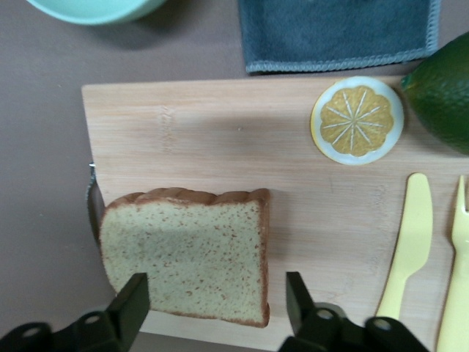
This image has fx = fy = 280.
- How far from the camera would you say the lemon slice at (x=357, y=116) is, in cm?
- About 18.7 centimetres.
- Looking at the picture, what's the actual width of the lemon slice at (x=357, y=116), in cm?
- Best guess: 5.8 centimetres.
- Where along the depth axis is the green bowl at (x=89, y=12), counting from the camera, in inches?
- 7.1 inches or so.
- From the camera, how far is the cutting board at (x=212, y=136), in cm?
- Somewhere near 21.3 centimetres.
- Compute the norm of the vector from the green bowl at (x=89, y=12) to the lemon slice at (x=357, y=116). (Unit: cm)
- Close to 18.7 centimetres.
